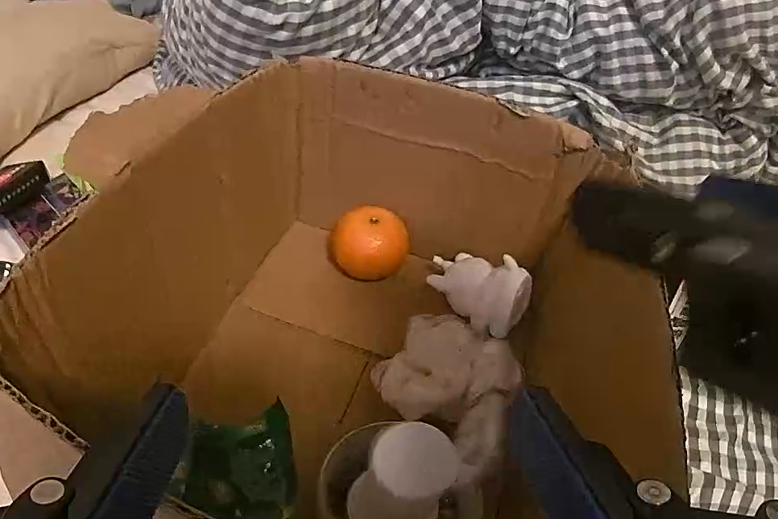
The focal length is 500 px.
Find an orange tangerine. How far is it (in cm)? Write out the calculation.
Location: (370, 242)
Opposite edges: (333, 226), (407, 261)
Size in the image = sqrt((407 - 333)**2 + (261 - 226)**2) = 82 px
Actual size ~ 5.9 cm
Depth = focal length * actual size / size in the image = 500 * 5.9 / 82 = 36.0 cm
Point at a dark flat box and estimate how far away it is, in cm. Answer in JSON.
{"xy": [17, 184], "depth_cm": 40.0}
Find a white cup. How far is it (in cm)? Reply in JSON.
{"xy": [403, 482], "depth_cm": 16.6}
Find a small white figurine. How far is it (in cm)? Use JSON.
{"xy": [484, 290], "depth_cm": 32.6}
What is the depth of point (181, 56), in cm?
49.0
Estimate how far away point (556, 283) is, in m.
0.311
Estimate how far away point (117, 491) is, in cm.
7.3
